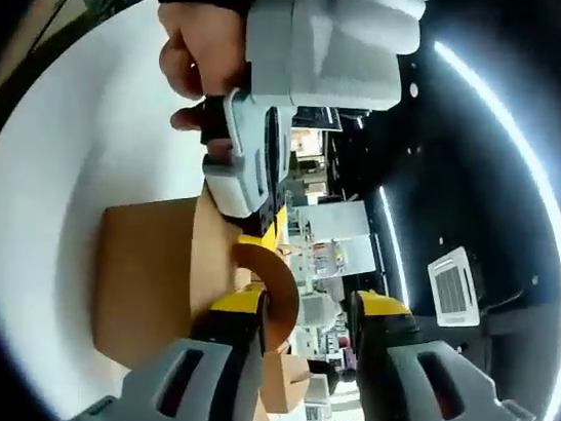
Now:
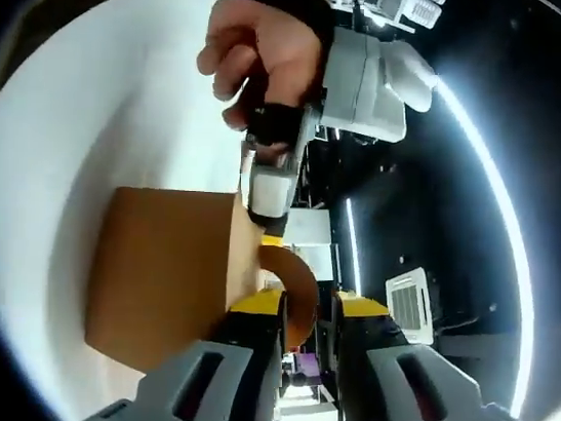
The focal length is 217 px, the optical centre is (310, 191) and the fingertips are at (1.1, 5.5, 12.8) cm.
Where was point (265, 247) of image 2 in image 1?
[239, 247]
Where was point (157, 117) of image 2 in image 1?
[136, 138]
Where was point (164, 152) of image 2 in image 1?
[152, 168]
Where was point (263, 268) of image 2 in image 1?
[241, 267]
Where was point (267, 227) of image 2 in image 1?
[242, 227]
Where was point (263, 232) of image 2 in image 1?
[240, 232]
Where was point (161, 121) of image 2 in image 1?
[141, 141]
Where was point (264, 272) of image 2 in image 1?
[247, 271]
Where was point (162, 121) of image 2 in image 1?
[142, 141]
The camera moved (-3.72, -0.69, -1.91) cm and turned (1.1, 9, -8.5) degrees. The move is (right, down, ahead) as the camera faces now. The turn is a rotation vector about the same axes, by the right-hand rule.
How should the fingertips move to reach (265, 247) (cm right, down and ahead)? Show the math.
Same point in image 1: (239, 247)
Lens distortion: small
Without the rotation = (239, 247) rotated by (-1.1, -9, 8.5) degrees = (190, 241)
Disparity in x = 190 − 265 = -75 px
Pixels from centre = 190 − 310 = -120 px
Depth = (focal length × move right − pixels from centre × move ahead) / disparity = (217 × (-3.72) − (-120) × (-1.91)) / (-75) = (-807.24 − 229.2) / (-75) = -1036.44 / (-75) = 13.8 cm
Right of the camera ≈ -3.0 cm
Down from the camera ≈ 3.7 cm
From the fingertips = (right, down, depth) − fingertips = (-3.0, 3.7, 13.8) − (1.1, 5.5, 12.8) = (-4.1, -1.8, 1.0) cm
Between the fingers? maybe
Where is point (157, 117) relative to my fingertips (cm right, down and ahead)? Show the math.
Same point in image 1: (136, 138)
Lens distortion: too large to triangulate
Depth ≈ 13.5 cm
Right of the camera ≈ -12.2 cm
Down from the camera ≈ -5.9 cm
From the fingertips = (right, down, depth) − fingertips = (-12.2, -5.9, 13.5) − (1.1, 5.5, 12.8) = (-13.3, -11.4, 0.7) cm
Between the fingers? no
